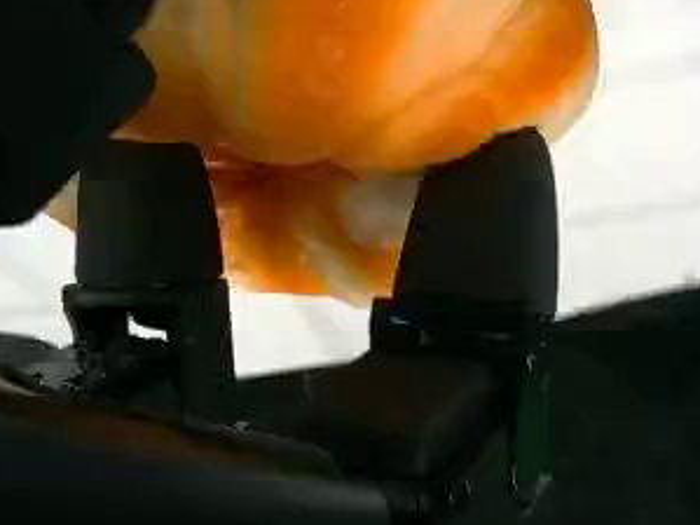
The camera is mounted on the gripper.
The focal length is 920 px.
Find the real distance, not the image one, between point x=663, y=240 and point x=607, y=209. Use inches.
1.7 in
Find which of point x=600, y=80 and point x=698, y=514 lies farther from the camera.
point x=698, y=514
Taking depth into account, what's the distance between point x=619, y=244 and point x=691, y=90? Use inches.
4.0 in
which is deeper point x=663, y=240 or point x=691, y=90
point x=663, y=240
Between point x=600, y=80 and point x=593, y=198, what's the distance? Use inches.
2.8 in
